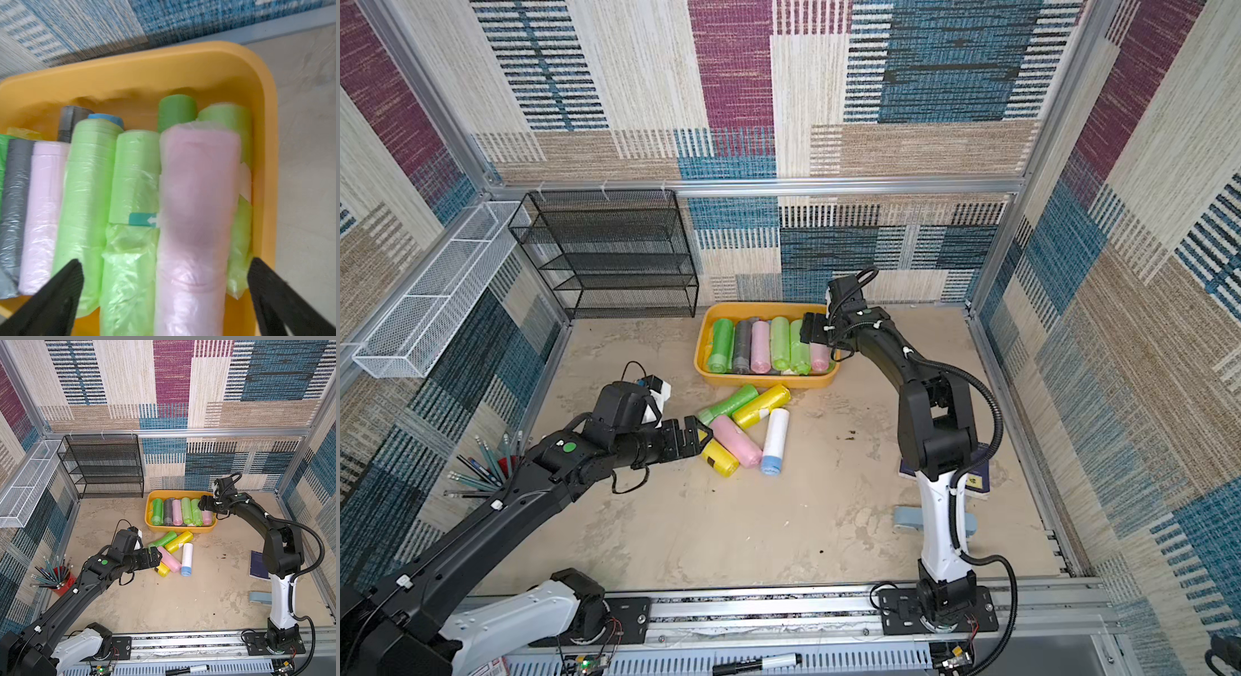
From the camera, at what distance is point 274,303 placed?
76mm

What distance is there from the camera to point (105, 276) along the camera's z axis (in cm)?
13.7

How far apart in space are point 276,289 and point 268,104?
0.349 feet

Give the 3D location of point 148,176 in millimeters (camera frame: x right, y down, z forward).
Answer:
(-15, 5, 140)

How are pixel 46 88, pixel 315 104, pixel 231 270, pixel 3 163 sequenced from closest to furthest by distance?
pixel 231 270, pixel 315 104, pixel 3 163, pixel 46 88

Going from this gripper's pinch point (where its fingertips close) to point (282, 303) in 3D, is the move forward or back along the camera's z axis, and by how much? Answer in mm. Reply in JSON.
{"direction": "back", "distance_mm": 24}

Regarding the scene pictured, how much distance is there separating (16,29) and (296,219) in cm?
42.0

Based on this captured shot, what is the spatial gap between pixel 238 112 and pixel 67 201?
161mm

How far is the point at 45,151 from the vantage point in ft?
0.579

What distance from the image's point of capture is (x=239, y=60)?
5.84 inches

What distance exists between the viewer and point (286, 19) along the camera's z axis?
22.3 cm

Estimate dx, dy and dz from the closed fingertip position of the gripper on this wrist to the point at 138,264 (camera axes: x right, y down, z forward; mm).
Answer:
(-19, 12, 35)

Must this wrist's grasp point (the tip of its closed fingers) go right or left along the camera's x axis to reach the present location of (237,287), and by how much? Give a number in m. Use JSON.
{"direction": "right", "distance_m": 0.051}

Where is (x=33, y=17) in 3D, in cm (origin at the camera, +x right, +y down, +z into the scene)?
(-18.0, -18.8, 24.7)

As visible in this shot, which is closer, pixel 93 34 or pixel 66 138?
pixel 66 138

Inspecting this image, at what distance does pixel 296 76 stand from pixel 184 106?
4.69 inches

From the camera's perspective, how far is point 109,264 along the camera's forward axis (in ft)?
0.441

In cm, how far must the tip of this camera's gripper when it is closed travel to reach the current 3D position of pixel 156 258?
4.2

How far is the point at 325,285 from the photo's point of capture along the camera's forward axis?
16.7 centimetres

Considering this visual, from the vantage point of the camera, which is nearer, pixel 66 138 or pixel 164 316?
pixel 164 316

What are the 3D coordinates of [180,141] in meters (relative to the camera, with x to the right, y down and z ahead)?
(0.008, -0.016, 0.125)

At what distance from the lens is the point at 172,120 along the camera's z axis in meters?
0.187

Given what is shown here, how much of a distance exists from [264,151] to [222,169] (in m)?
0.035

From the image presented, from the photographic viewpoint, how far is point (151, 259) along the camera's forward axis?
13.5 centimetres

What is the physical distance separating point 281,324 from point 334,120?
0.590 ft

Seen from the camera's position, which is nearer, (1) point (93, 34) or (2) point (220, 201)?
(2) point (220, 201)

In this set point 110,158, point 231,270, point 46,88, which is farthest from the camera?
point 46,88
